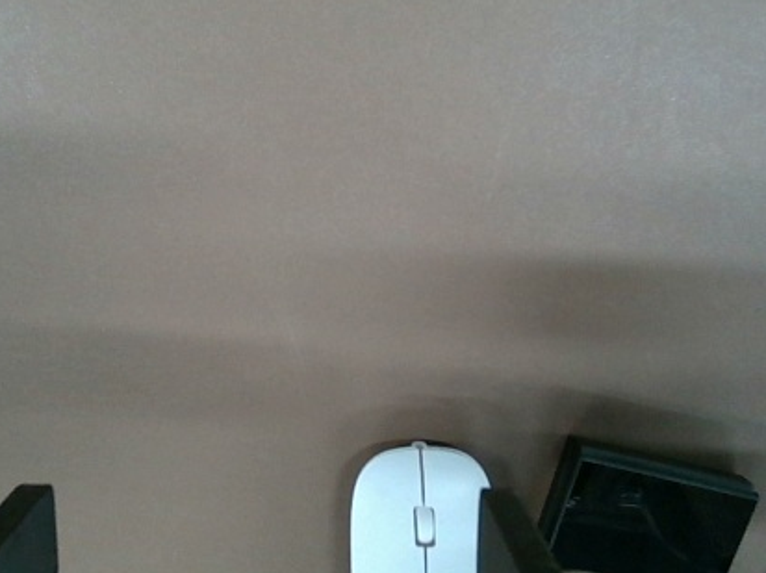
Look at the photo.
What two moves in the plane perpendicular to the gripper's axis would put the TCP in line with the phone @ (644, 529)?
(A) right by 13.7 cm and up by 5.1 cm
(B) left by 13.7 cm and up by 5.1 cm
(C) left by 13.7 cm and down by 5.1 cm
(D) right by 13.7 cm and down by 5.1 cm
D
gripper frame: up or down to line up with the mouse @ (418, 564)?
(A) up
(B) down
B
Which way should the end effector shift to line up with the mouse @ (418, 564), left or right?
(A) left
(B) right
B
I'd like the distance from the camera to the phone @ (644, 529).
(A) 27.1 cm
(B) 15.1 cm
A
